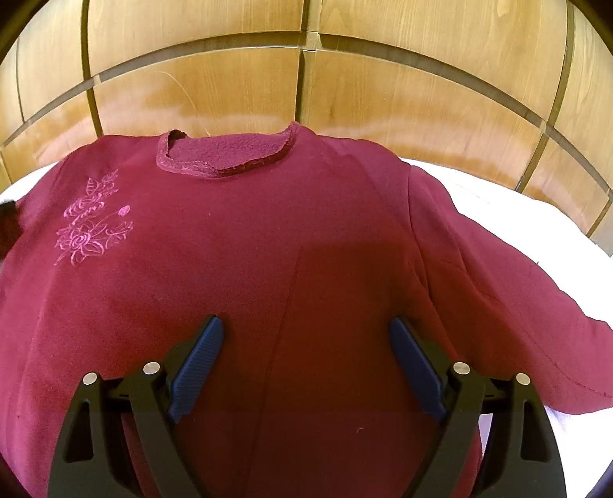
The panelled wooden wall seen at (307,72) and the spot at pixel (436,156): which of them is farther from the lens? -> spot at pixel (436,156)
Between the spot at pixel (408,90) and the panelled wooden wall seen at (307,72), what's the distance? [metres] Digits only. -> 0.131
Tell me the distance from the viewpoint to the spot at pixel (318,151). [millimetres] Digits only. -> 212
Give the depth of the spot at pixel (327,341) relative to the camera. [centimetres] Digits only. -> 11.0
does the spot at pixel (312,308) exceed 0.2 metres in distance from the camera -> Nope.
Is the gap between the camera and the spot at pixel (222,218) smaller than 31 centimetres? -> Yep.
